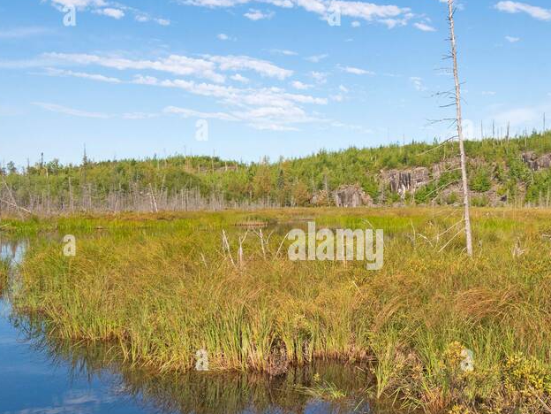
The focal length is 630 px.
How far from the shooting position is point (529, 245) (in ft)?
54.7

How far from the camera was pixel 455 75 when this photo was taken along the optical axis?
53.8 feet

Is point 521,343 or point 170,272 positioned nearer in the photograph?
point 521,343

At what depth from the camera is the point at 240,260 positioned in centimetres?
1450

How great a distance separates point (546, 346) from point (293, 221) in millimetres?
31669

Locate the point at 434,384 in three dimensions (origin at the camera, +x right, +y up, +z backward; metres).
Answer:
(2.29, -2.55, -8.62)

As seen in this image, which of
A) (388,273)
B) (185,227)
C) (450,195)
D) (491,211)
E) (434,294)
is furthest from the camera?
(450,195)

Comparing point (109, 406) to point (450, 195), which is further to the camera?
point (450, 195)

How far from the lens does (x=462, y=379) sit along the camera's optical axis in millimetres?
8290

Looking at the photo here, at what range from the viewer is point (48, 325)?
578 inches

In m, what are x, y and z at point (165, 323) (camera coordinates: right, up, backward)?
(-2.07, -2.23, -11.95)

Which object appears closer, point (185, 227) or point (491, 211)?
point (185, 227)

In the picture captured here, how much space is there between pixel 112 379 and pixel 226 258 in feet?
15.8

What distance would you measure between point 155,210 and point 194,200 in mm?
25680

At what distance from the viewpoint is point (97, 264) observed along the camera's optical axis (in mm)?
16936

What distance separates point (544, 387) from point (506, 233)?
15612mm

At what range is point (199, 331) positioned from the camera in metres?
11.5

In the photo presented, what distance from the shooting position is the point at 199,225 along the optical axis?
1199 inches

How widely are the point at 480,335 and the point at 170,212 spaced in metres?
43.8

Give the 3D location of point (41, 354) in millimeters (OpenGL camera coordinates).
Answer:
(-4638, -2958, -12686)

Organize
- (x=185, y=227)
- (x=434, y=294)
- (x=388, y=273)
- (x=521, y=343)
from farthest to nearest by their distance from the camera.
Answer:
(x=185, y=227) → (x=388, y=273) → (x=434, y=294) → (x=521, y=343)

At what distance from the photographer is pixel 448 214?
1185 inches

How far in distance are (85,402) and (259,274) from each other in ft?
15.1
